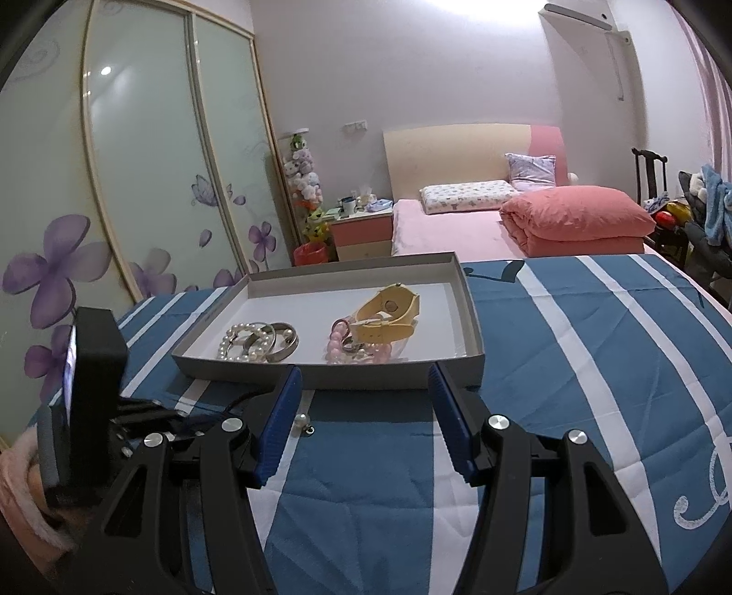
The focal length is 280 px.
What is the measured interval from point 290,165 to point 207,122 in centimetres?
79.7

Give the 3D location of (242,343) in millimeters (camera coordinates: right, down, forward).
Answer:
(-151, 57, 319)

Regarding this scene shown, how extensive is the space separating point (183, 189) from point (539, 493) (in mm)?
1574

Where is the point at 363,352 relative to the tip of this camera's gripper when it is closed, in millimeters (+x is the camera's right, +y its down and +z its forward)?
(-3, 16, 136)

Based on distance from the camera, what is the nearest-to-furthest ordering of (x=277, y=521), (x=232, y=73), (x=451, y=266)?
1. (x=277, y=521)
2. (x=451, y=266)
3. (x=232, y=73)

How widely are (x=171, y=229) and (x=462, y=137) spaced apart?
1.96 m

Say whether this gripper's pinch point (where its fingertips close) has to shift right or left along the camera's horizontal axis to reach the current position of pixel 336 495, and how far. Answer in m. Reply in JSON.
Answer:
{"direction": "left", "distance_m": 0.020}

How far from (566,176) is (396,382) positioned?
2.38m

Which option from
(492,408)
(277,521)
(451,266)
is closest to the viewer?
(277,521)

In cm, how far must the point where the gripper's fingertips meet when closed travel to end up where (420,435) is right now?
9.1

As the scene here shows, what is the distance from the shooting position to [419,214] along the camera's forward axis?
1.72m

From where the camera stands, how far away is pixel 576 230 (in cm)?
85.7

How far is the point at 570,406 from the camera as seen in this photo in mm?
164

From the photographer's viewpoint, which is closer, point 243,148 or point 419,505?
point 419,505

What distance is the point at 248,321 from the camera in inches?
14.59

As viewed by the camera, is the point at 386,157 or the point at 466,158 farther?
the point at 386,157

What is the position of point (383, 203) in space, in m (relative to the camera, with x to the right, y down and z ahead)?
(0.128, -0.686, 1.996)

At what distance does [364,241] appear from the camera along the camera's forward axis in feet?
6.53

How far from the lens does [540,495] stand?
0.380 feet

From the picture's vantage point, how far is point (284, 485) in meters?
0.16

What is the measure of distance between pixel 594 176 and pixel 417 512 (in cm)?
279.4

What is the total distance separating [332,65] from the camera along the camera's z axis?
1637mm

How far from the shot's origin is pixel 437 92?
5.471ft

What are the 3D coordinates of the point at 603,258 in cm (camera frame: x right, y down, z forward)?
(39.1, -6.3, 34.1)

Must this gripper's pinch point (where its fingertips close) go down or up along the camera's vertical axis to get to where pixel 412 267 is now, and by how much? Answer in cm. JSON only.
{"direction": "up", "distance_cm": 7.7}

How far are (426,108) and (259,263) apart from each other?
166.5 cm

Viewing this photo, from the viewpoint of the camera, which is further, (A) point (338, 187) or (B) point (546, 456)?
(A) point (338, 187)
